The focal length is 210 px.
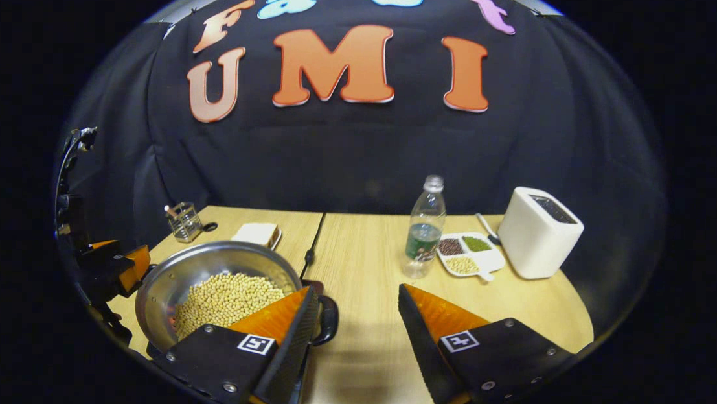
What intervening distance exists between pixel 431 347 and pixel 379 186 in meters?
0.635

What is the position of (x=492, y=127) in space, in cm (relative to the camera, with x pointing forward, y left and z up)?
(54.8, -45.1, 28.0)

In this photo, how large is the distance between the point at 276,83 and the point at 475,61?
2.090 feet

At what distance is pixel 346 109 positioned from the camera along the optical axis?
1.809 ft

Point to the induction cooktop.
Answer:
(313, 284)

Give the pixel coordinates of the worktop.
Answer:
[522, 297]

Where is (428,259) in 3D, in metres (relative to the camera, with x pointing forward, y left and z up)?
(0.354, -0.129, -0.121)

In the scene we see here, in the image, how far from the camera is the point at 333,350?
23.4 cm

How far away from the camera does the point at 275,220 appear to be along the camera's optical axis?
59.0 centimetres

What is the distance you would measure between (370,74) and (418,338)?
64.3 cm

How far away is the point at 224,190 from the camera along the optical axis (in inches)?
26.98

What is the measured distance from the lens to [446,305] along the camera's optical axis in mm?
98

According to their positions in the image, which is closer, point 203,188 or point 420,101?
point 420,101

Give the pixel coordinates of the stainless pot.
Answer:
(166,284)

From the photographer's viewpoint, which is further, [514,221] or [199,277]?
[514,221]

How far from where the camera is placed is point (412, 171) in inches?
25.65

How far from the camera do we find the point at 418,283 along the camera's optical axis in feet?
1.234

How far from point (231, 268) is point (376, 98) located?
593 mm

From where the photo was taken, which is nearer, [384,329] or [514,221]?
[384,329]

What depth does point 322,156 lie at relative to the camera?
630mm
